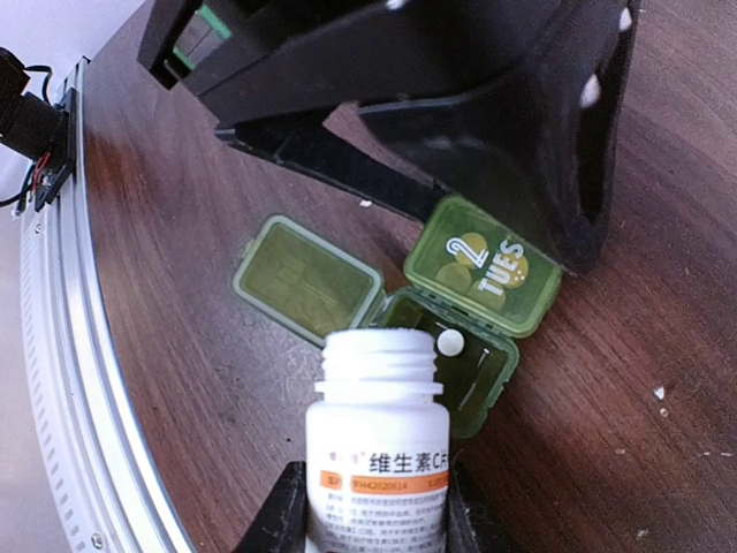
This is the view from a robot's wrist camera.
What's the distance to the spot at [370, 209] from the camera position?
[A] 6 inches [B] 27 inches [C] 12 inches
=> A
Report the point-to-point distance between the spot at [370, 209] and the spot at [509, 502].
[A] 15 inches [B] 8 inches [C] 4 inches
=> C
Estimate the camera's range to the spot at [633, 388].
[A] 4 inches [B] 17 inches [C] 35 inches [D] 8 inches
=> A
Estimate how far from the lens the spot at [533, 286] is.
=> 4 inches
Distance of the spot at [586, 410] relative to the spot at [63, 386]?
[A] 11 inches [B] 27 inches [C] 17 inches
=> A
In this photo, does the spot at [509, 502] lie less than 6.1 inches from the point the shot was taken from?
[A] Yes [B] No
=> A
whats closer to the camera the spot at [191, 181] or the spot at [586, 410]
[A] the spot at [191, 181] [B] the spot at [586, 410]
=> B
